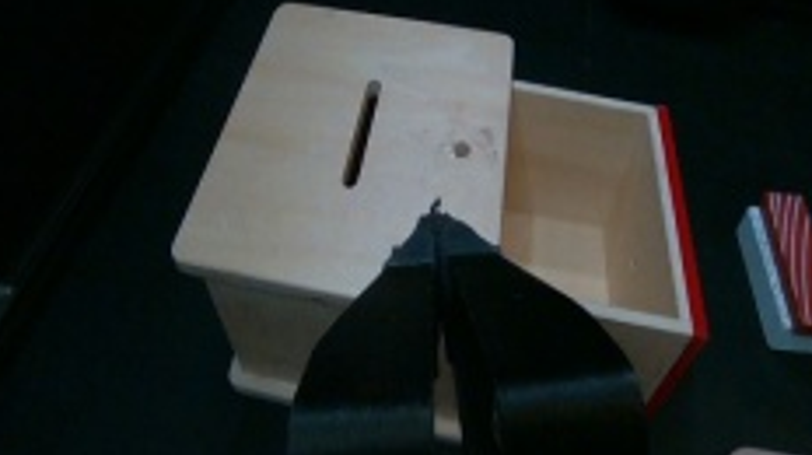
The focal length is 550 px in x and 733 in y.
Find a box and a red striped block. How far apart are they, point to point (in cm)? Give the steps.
Box: pixel (344, 127), depth ≈ 30.0 cm
Red striped block: pixel (810, 292), depth ≈ 34.0 cm
Gap in the image plane ≈ 29.5 cm
Depth gap = 34.0 - 30.0 = 4.0 cm
Straight-line distance = sqrt(gap in the image plane^2 + depth gap^2) = sqrt(29.5^2 + 4.0^2) = 29.8 cm
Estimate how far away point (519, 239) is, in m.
0.378
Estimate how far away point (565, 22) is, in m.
0.527
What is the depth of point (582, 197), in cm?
37.1
